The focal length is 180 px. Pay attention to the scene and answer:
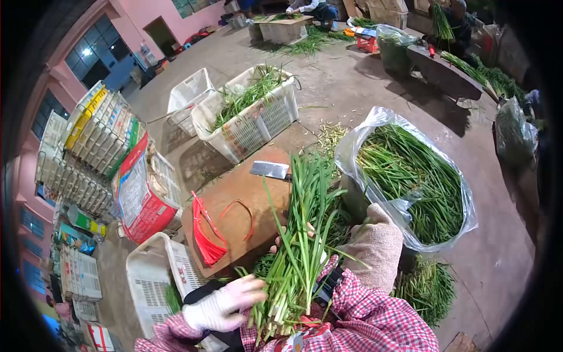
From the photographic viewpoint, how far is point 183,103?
5.589 feet

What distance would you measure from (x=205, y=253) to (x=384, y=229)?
63.1cm

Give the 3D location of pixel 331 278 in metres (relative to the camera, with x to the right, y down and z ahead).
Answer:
(0.124, 0.235, 0.334)

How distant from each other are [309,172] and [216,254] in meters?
0.491

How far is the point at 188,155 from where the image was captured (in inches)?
58.88

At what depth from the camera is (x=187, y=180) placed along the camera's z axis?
1374 mm

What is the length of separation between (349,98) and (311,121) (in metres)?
0.405

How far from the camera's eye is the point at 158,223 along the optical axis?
33.00 inches

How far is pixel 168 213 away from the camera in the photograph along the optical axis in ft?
2.910

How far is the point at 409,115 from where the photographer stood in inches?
39.33

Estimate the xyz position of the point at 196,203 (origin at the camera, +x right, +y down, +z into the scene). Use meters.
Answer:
(-0.370, 0.149, 0.775)

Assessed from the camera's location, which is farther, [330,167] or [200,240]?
[200,240]

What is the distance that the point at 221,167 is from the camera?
130.0 centimetres

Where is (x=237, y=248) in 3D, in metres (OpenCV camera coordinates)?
(-0.146, 0.292, 0.641)

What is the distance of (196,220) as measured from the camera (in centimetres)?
74.2

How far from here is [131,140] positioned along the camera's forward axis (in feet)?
4.123

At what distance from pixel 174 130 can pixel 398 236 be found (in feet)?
6.817

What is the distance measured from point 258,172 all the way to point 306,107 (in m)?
0.802

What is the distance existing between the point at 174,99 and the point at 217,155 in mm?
872
